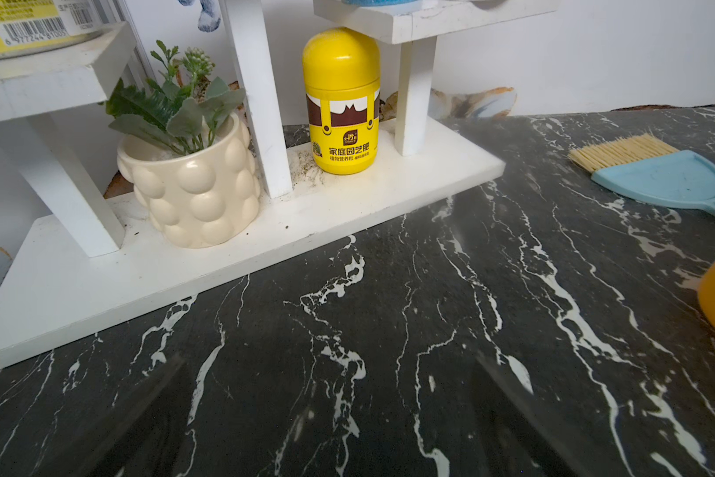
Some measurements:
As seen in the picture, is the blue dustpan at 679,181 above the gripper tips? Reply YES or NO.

YES

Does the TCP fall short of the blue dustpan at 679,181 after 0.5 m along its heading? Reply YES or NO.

NO

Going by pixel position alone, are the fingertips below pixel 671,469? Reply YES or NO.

NO

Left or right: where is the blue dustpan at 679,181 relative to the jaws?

right

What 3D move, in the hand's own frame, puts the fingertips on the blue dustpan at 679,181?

0.339 m to the right, 0.020 m down, 0.204 m forward

